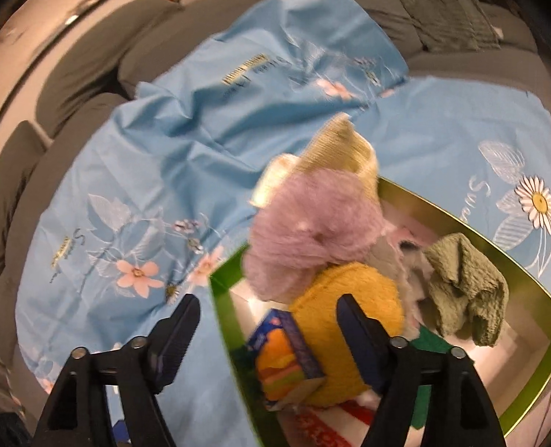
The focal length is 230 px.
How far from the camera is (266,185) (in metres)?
0.173

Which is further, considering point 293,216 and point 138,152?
point 138,152

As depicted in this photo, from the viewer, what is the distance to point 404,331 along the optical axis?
0.397 ft

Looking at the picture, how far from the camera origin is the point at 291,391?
124 millimetres

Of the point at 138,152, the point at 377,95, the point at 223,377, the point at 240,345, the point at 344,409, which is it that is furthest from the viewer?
the point at 377,95

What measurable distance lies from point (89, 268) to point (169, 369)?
1.366ft

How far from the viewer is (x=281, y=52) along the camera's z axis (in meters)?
0.365

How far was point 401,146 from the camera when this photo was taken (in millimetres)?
299

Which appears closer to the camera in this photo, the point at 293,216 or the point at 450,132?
the point at 293,216

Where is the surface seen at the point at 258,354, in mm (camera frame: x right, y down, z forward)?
(-13, 104, 159)

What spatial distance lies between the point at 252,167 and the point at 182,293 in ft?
0.902

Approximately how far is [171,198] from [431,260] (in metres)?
0.376

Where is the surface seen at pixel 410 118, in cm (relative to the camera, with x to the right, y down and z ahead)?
(24.6, -19.5, 32.7)

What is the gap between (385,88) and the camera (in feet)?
1.472

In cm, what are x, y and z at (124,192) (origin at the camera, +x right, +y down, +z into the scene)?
(-25.8, -5.7, 32.5)

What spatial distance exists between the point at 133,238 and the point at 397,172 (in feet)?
1.415

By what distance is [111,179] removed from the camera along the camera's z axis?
12.47 inches

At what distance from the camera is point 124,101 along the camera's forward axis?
1.416 ft

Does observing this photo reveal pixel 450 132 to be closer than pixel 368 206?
No

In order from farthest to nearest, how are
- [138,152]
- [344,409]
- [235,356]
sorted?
[138,152] → [235,356] → [344,409]

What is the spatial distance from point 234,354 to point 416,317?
5.84 inches

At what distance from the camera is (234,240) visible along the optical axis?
0.398 meters

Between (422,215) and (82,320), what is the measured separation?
2.007ft
